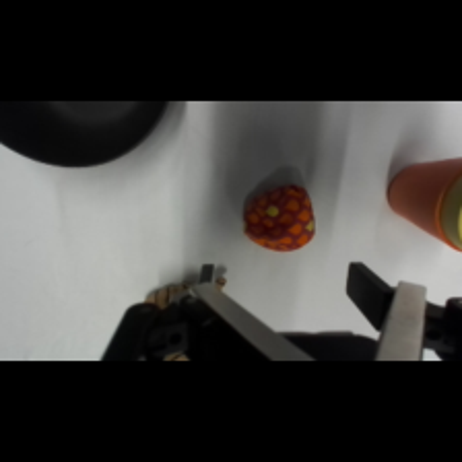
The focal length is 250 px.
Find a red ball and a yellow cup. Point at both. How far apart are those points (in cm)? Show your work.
Red ball: at (279, 217), depth: about 23.7 cm
Yellow cup: at (427, 199), depth: about 21.2 cm
Gap across the image: about 12.3 cm
Depth gap = 23.7 - 21.2 = 2.5 cm
Distance = sqrt(gap across the image^2 + depth gap^2) = sqrt(12.3^2 + 2.5^2) = 12.6 cm
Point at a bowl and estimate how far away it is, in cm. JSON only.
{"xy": [77, 133], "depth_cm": 24.1}
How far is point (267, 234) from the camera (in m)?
0.24
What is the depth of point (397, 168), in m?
0.27
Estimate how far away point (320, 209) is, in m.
0.28
